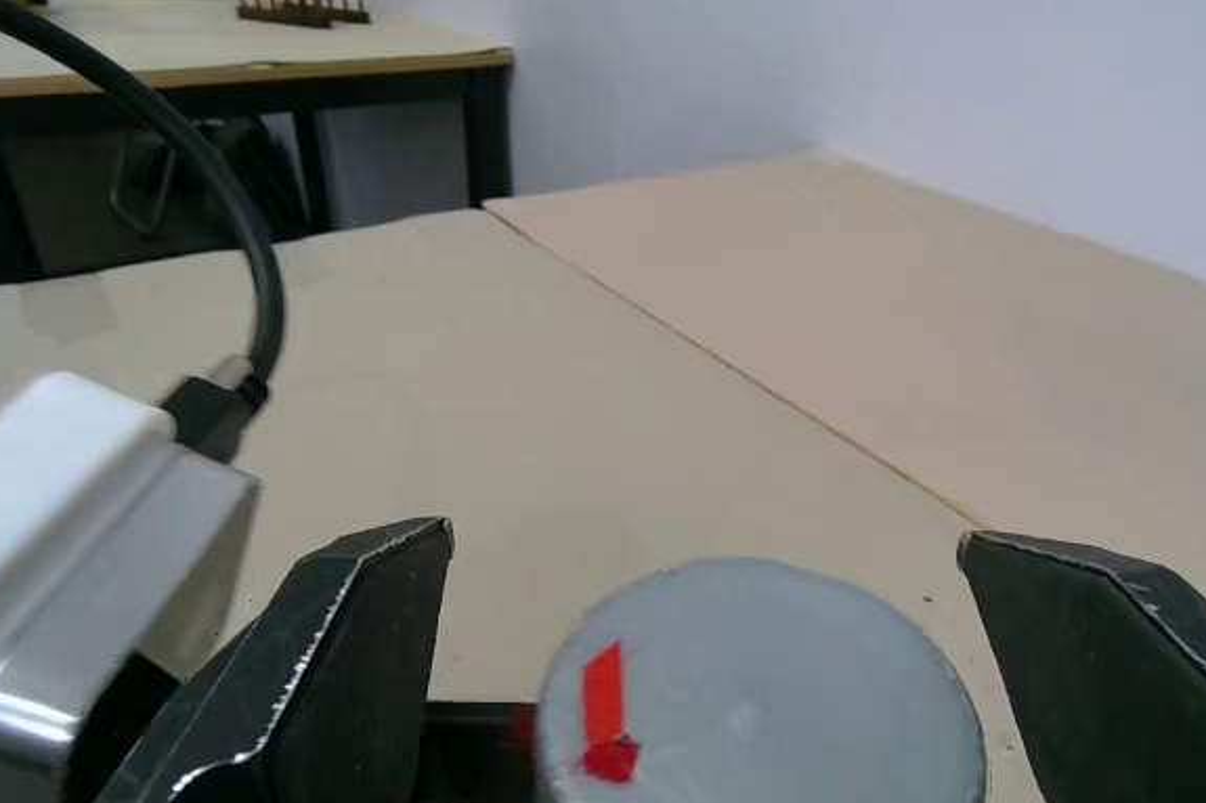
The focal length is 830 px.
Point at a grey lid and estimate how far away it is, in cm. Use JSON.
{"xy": [810, 780], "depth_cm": 7.2}
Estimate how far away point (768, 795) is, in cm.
7.1
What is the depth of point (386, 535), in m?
0.089
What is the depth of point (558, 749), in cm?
7.5
